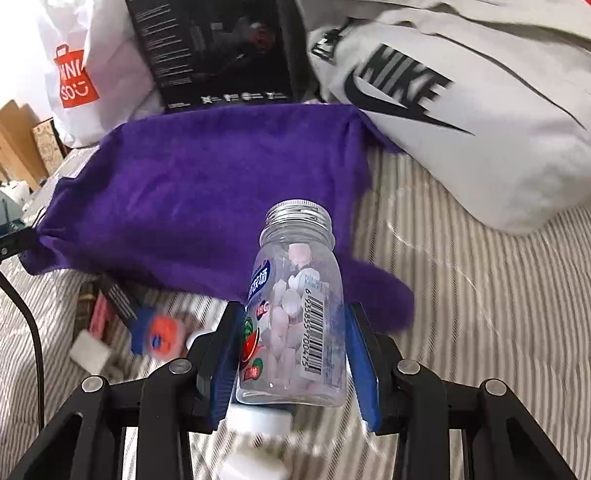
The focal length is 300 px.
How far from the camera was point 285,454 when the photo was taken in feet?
0.470

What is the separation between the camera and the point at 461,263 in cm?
20.0

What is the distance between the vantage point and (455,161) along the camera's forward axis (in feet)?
0.659

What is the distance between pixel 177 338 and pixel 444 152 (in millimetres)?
238

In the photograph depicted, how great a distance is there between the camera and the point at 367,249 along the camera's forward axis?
221mm

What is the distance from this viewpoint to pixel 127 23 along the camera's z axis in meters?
0.279

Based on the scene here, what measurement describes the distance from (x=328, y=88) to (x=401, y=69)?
115 mm

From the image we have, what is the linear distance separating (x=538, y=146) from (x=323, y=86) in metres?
0.252

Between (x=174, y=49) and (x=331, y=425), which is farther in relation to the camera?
(x=174, y=49)

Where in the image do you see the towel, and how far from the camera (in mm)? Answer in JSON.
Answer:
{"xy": [211, 195], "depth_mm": 277}

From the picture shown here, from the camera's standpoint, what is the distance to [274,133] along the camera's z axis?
30.8 cm

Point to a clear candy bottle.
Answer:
(298, 311)

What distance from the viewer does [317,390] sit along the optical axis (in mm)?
88

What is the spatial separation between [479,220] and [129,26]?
1.561 ft

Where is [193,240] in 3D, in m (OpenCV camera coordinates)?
(-0.087, 0.001, 0.246)

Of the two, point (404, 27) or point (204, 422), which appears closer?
point (204, 422)

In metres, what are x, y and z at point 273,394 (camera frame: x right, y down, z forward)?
(-0.007, 0.050, 0.087)

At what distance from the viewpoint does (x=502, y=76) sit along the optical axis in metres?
0.138

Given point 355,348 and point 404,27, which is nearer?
point 355,348
